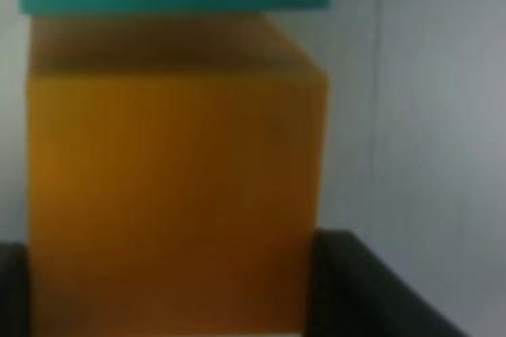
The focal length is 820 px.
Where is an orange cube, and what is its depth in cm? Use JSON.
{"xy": [176, 127], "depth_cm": 10.5}
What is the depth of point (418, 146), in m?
0.154
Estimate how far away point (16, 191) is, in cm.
14.6
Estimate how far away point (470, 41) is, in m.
0.149
